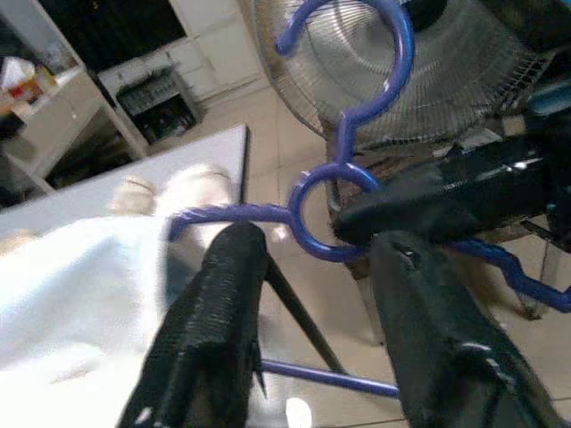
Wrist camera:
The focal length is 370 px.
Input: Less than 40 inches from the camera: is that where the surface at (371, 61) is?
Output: Yes.
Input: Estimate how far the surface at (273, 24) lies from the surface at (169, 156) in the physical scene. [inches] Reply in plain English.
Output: Around 10.6 inches, point to point.
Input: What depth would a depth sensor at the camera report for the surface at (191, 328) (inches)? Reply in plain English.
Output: About 2.4 inches from the camera.
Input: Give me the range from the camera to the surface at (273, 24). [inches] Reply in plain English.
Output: It's roughly 22.5 inches from the lens.
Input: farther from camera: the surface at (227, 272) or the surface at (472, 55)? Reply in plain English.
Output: The farther one is the surface at (472, 55).
